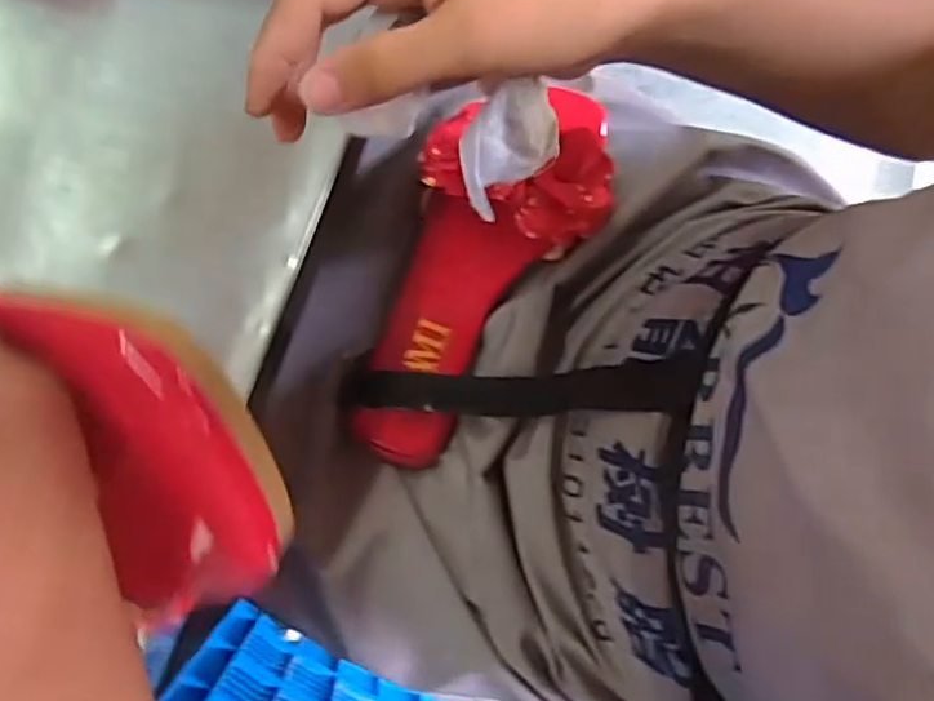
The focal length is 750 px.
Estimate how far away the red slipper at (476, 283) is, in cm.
46.1
